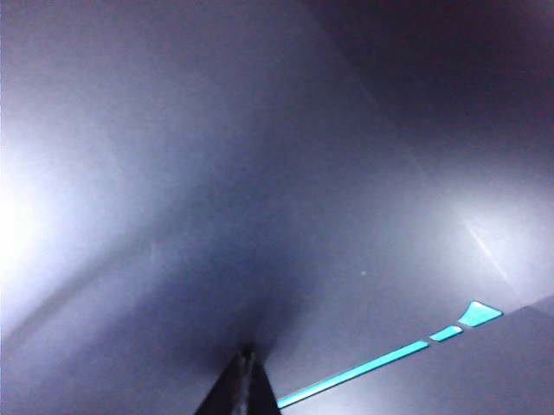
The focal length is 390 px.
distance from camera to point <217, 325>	10.4 cm
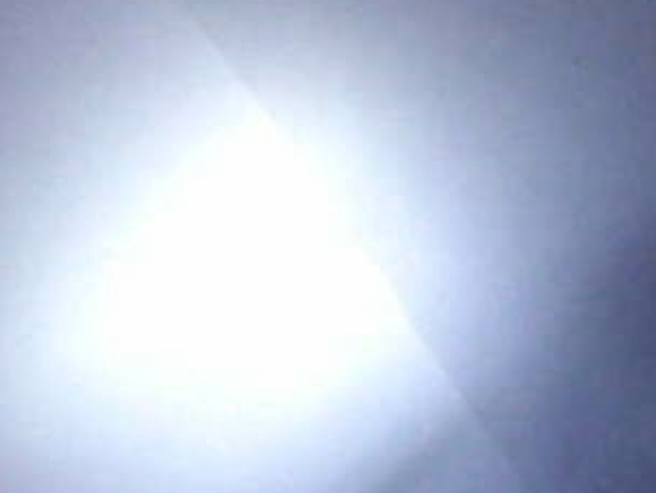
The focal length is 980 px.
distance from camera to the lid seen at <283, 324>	16.8 cm
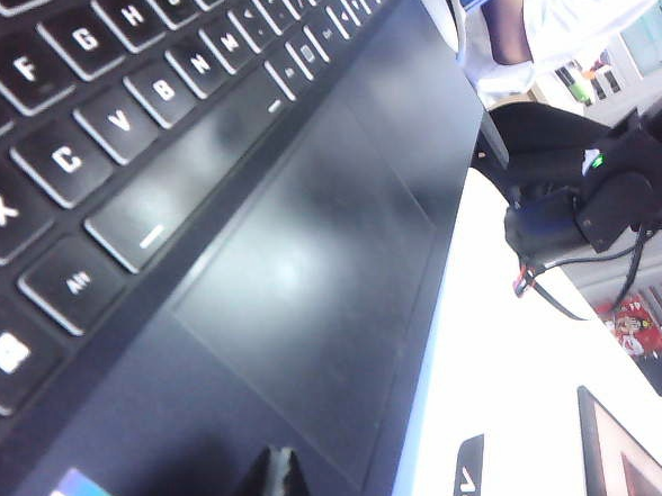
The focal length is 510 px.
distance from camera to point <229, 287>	10.8 cm
